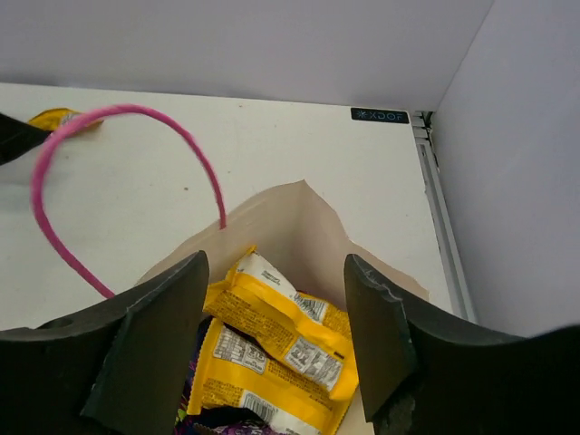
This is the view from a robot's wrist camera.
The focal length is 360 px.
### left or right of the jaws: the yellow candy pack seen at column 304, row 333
right

